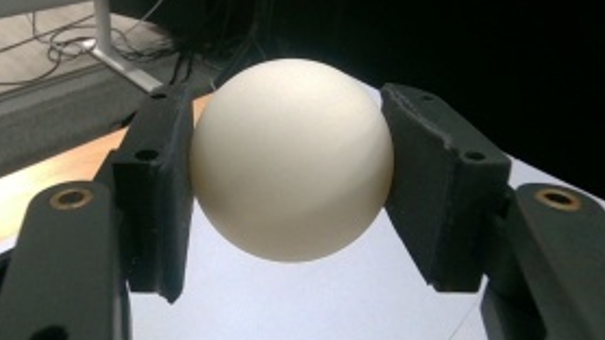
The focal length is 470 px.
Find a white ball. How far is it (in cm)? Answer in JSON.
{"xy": [290, 153], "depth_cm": 9.7}
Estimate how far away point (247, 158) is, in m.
0.098
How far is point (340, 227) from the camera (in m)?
0.100
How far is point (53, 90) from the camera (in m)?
1.851
